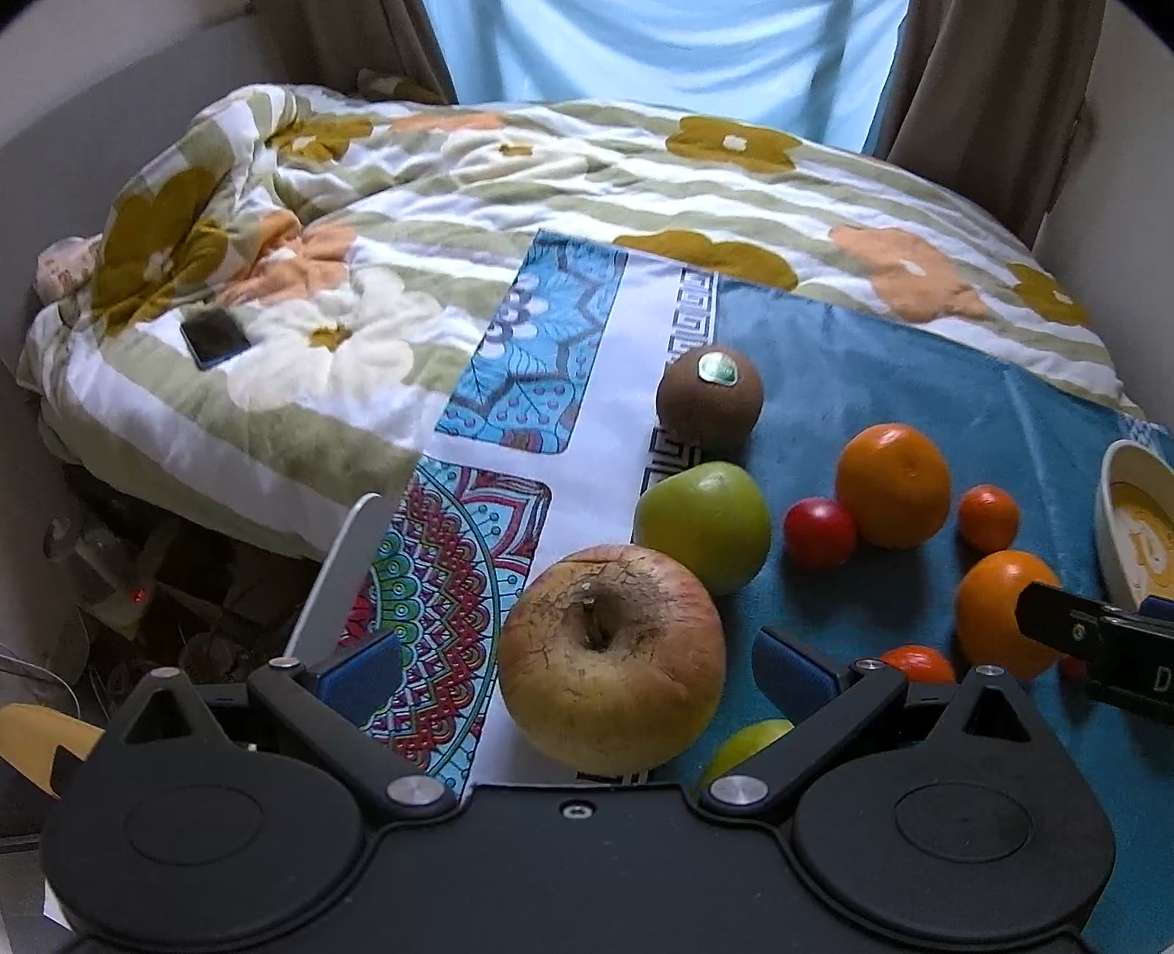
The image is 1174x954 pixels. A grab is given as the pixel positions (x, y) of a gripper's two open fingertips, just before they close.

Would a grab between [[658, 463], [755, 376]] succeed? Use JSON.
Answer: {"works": true}

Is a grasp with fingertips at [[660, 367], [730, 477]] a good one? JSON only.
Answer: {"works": true}

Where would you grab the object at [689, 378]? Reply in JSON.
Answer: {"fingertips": [[638, 392], [773, 435]]}

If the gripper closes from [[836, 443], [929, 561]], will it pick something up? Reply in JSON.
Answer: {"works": true}

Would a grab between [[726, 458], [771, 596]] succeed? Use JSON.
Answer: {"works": false, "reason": "misses"}

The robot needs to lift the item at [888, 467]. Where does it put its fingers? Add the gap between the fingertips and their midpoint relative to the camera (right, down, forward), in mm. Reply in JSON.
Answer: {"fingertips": [[842, 440], [894, 568]], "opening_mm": 72, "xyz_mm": [135, -5, 230]}

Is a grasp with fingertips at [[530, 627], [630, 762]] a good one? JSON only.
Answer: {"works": false, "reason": "too_narrow"}

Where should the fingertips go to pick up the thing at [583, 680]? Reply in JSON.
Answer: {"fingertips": [[480, 634], [741, 698]]}

